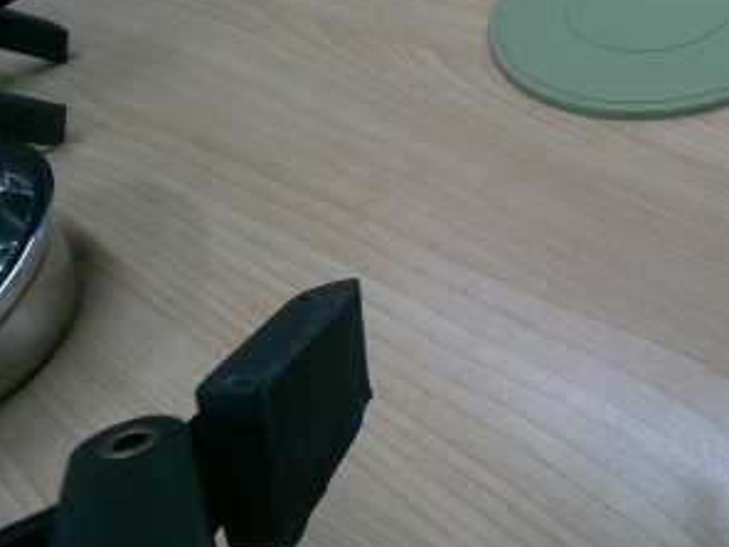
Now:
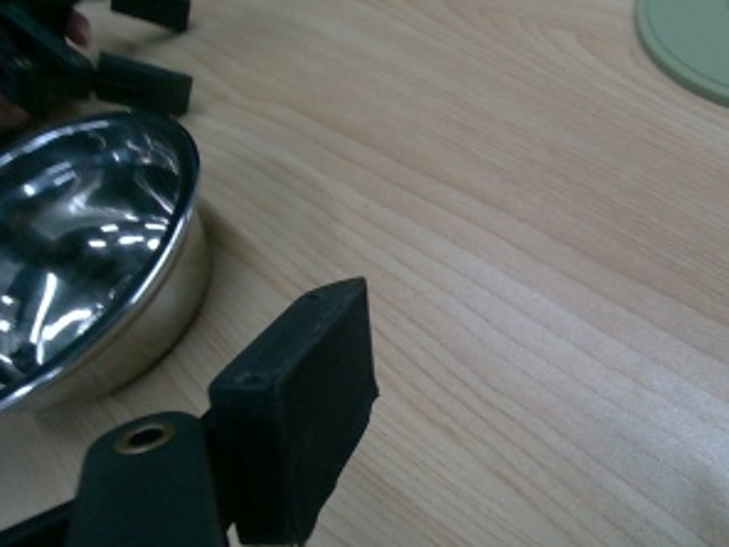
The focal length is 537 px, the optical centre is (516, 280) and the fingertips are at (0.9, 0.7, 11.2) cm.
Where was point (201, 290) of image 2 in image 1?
[70, 310]
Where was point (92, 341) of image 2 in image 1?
out of view
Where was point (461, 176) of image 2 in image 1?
[325, 186]
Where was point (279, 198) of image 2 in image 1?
[153, 218]
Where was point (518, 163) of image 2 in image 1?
[377, 171]
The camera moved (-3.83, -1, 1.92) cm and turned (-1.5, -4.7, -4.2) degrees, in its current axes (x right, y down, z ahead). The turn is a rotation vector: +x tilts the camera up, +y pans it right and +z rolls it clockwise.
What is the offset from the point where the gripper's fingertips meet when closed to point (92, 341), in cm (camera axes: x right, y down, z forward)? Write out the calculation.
Match in image 1: out of view, so can't triangulate
Depth ≈ 15.5 cm
Right of the camera ≈ -12.4 cm
Down from the camera ≈ 1.8 cm
Offset = (right, down, depth) - fingertips = (-12.4, 1.8, 15.5) - (0.9, 0.7, 11.2) = (-13.3, 1.1, 4.3) cm
Would the fingertips close on that exact spot? no
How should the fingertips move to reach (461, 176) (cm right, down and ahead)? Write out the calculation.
Match in image 1: (325, 186)
Lens distortion: small
Corrected for the turn = (325, 186) rotated by (1.5, 4.7, 4.2) degrees = (380, 162)
Parallax in x = 380 - 461 = -81 px
Pixels from centre = 380 - 516 = -136 px
Depth = (focal length × move right - pixels from centre × move ahead) / parallax = (537 × (-3.83) - (-136) × 1.92) / (-81) = (-2056.71 - (-261.12)) / (-81) = -1795.59 / (-81) = 22.2 cm
Right of the camera = (x - centre x) × depth / focal length = (461 - 516) × 22.2 / 537 = -2.3 cm
Down from the camera = (y - centre y) × depth / focal length = (176 - 280) × 22.2 / 537 = -4.3 cm
Offset = (right, down, depth) - fingertips = (-2.3, -4.3, 22.2) - (0.9, 0.7, 11.2) = (-3.2, -5.0, 11.0) cm
Would the fingertips close on that exact spot? no
